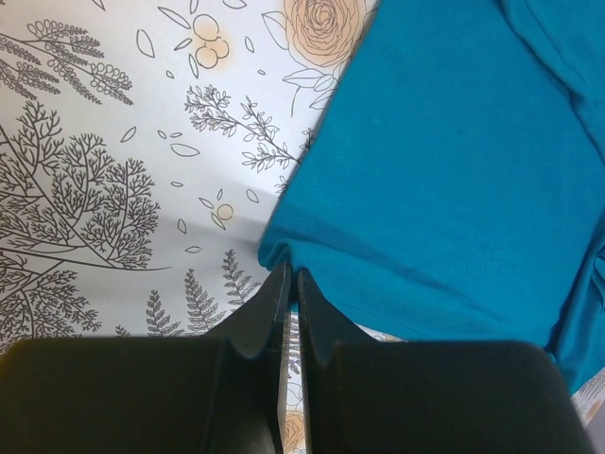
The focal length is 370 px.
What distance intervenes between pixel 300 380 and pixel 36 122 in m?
0.126

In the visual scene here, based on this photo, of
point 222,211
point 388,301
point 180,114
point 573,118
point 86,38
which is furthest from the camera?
point 573,118

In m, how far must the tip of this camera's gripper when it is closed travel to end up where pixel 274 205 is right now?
0.039

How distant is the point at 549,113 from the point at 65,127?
0.278 meters

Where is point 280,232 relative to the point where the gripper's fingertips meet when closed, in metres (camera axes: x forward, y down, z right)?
(0.030, -0.017, -0.006)

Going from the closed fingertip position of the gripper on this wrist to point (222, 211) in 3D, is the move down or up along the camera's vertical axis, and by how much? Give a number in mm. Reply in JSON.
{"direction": "up", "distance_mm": 26}

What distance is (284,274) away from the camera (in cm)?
13.0

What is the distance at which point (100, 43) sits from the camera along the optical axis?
12.1 centimetres

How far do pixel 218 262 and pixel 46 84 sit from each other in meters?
0.093

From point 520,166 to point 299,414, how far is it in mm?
257

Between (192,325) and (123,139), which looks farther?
(192,325)

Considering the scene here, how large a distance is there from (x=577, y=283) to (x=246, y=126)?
1.213ft

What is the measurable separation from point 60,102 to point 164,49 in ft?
0.129

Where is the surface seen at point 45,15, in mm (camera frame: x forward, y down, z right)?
(112, -66, -76)

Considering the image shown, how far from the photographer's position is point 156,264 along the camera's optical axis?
157 mm

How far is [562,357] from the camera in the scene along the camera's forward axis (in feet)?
1.235

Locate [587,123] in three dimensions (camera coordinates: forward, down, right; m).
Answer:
(0.263, -0.077, 0.210)

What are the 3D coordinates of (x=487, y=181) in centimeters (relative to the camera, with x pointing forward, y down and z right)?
(23.8, -3.2, 12.4)

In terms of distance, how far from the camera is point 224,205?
16.2 cm

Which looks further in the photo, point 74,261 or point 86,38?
point 74,261

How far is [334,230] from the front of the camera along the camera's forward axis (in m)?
0.192

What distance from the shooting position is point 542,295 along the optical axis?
1.079 feet

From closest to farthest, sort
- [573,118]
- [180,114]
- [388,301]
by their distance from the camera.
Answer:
[180,114]
[388,301]
[573,118]

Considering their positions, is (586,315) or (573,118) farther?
(586,315)

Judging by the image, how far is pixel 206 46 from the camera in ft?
0.447

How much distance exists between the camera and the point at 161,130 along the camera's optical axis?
0.139 metres

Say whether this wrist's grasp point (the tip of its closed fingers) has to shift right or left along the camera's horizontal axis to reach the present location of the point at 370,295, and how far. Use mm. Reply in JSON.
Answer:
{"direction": "right", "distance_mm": 45}
